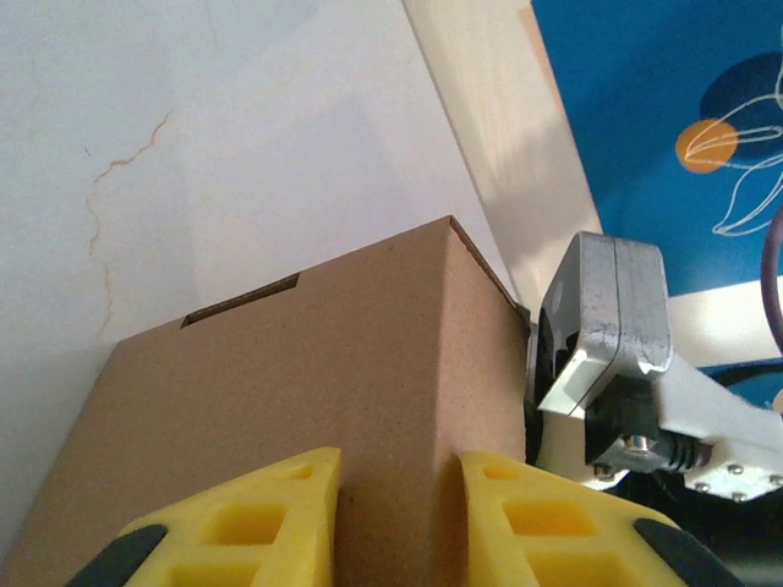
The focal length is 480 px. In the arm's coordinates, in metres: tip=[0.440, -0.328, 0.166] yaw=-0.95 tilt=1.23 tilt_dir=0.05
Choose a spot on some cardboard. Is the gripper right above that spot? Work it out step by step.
Cardboard: at (307, 379)
Where the gripper would land: (400, 471)
Error right in the image: about 0.002 m
Error up in the image: about 0.025 m
Image right, in the arm's axes = (cos(yaw), sin(yaw)) = (cos(-0.95), sin(-0.95)) = (0.582, -0.813)
Image up, in the arm's axes = (-sin(yaw), cos(yaw)) = (0.813, 0.582)
Move = error right * image right + error up * image up = 0.002 * (0.582, -0.813) + 0.025 * (0.813, 0.582) = (0.021, 0.013) m
Goal = tip + move = (0.440, -0.328) + (0.021, 0.013) = (0.461, -0.315) m
Distance to move = sqrt(0.021^2 + 0.013^2) = 0.025 m
Lined up (within 0.02 m)? 0.025 >= 0.02, so no
